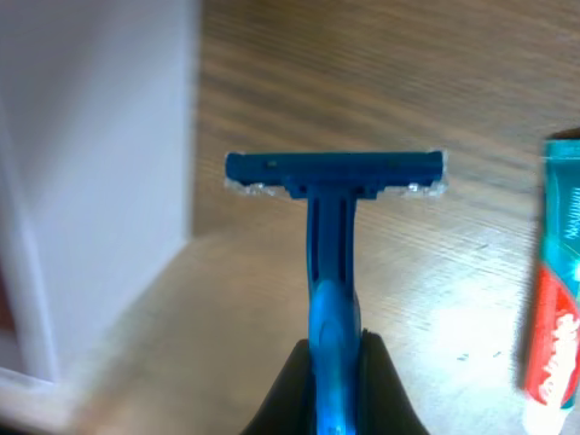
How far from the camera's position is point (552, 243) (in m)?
0.147

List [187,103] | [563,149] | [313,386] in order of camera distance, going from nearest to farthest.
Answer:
[313,386] < [563,149] < [187,103]

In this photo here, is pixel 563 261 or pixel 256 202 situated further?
pixel 256 202

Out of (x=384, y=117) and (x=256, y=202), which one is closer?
(x=384, y=117)

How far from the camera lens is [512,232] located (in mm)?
161

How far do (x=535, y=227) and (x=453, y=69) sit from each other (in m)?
0.076

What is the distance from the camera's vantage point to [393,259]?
0.596 feet

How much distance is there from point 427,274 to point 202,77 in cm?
13.3

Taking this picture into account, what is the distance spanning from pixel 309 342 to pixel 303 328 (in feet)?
0.453

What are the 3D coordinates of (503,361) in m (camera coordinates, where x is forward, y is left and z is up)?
(0.193, -0.110, -0.074)

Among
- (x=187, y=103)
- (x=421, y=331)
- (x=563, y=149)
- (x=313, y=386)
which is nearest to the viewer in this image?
(x=313, y=386)

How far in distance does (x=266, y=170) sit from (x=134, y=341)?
0.686 ft

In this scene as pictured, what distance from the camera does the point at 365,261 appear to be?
0.186m

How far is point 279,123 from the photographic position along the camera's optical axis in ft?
0.543

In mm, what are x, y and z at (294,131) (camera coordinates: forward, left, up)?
(165, -2, 36)

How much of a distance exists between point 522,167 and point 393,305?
3.48 inches

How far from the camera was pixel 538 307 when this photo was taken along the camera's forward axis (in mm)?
163

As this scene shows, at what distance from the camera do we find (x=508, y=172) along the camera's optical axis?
15.0 centimetres

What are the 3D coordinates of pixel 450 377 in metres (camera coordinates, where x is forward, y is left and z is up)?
(0.207, -0.087, -0.087)

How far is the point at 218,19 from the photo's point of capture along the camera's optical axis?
153 mm

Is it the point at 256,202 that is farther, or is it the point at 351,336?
the point at 256,202

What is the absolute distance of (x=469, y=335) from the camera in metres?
0.191

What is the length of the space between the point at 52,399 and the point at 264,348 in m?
0.199
